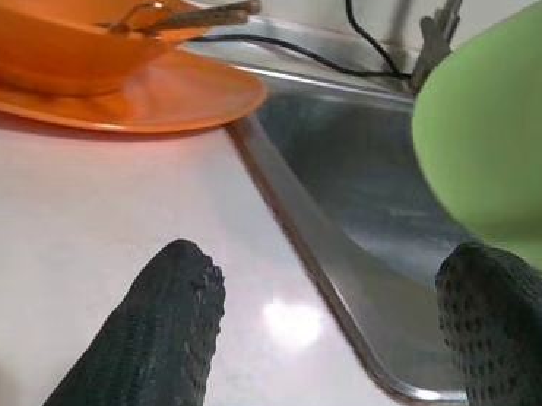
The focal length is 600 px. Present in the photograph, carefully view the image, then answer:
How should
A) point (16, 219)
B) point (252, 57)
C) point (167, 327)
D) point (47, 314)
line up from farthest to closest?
point (252, 57) > point (16, 219) > point (47, 314) > point (167, 327)

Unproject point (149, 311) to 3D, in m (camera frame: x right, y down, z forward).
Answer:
(-0.016, 0.014, 0.075)

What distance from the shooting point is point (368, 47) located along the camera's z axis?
25.32 inches

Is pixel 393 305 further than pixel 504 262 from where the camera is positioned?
Yes

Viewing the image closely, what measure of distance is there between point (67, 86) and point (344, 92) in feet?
0.95

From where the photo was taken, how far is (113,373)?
65mm

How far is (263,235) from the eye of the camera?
0.914 feet

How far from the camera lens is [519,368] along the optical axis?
0.231 ft

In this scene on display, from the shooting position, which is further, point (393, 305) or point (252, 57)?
point (252, 57)

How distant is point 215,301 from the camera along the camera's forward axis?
0.312 feet

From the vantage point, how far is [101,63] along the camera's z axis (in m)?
0.34

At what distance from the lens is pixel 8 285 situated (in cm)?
20.1

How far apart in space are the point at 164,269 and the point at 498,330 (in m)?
0.05

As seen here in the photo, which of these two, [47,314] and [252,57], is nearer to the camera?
[47,314]

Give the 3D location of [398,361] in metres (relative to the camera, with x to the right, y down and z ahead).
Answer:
(0.046, 0.058, 0.211)

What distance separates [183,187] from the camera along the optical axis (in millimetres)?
300

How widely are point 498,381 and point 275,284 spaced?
172mm

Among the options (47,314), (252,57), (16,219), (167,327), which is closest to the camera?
(167,327)

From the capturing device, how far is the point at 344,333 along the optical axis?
22.6cm

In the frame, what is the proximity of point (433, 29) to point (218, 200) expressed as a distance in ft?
1.18

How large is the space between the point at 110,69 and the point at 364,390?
237 millimetres

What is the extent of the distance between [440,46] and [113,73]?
345 millimetres

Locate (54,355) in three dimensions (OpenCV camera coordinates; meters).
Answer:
(-0.067, 0.047, 0.179)
